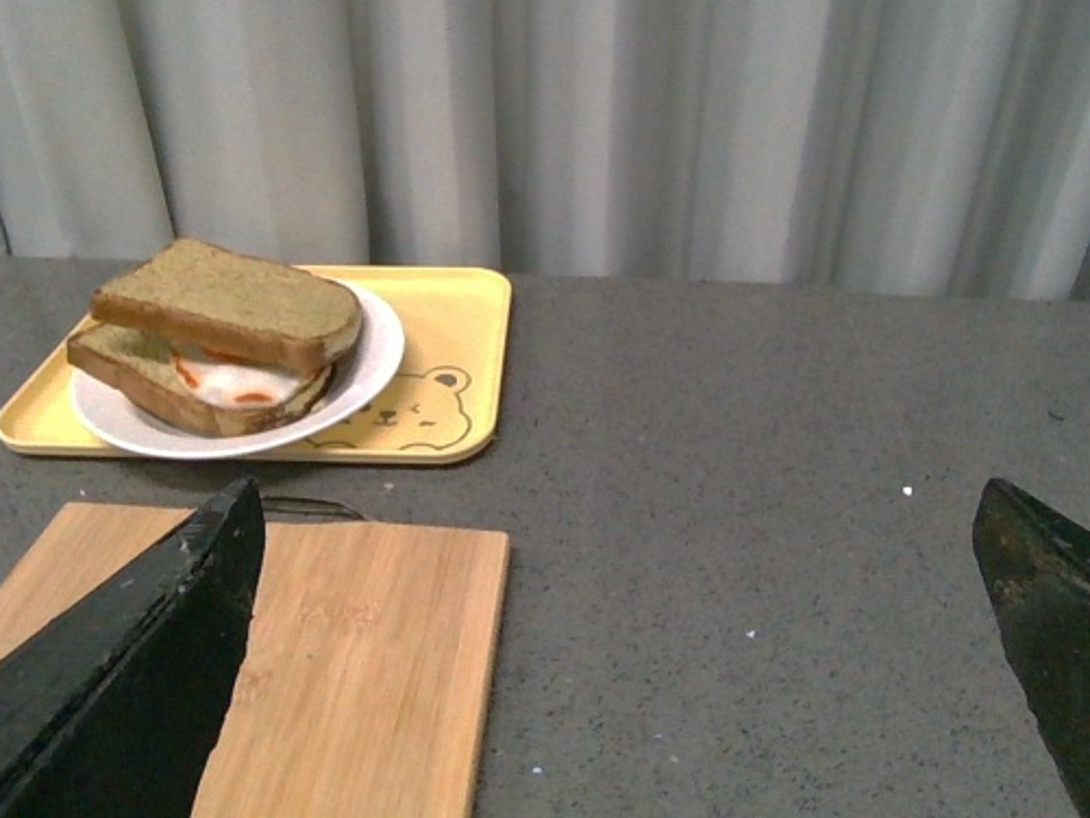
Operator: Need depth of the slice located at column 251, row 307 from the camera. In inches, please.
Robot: 20.3 inches, roughly.
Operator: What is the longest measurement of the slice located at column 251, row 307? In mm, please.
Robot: around 147 millimeters
